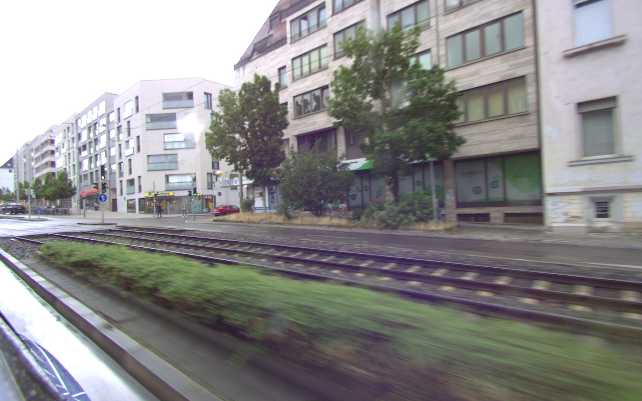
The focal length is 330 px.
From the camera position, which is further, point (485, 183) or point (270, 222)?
point (270, 222)

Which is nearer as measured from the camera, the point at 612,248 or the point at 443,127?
the point at 612,248

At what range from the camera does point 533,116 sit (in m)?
16.2

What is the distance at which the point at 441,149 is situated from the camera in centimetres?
1615

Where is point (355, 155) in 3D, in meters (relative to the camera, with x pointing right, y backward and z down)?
(2.90, -24.57, -3.14)

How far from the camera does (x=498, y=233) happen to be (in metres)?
13.8

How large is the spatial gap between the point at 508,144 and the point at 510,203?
3.26 m

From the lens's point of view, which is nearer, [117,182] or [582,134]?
[582,134]

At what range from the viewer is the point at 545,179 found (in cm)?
1695

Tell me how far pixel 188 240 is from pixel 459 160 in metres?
15.6

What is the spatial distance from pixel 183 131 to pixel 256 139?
28814 millimetres

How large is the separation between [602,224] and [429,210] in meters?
6.34

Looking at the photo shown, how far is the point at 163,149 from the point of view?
4761cm

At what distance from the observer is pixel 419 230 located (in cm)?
1560

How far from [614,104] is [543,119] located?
2.22 meters

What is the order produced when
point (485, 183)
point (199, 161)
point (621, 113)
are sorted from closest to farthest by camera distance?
point (621, 113) < point (485, 183) < point (199, 161)

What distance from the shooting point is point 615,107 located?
12671 millimetres

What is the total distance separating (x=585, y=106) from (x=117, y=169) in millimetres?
59661

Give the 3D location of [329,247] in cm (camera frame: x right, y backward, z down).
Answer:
(43, -1101, 155)

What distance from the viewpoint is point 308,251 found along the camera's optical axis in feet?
34.9

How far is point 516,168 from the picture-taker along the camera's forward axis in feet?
58.7

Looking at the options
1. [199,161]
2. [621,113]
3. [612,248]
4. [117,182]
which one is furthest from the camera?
[117,182]

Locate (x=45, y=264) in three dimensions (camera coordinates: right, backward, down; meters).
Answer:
(-5.90, -7.29, 1.38)
